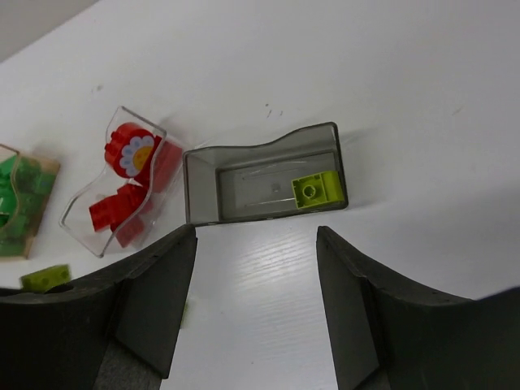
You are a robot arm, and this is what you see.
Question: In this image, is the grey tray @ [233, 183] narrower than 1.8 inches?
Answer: no

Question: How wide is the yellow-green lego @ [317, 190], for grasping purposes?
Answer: Close to 1.3 inches.

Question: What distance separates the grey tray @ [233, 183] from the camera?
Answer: It's roughly 15.0 inches from the lens.

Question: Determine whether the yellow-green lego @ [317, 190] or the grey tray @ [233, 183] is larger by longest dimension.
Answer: That would be the grey tray.

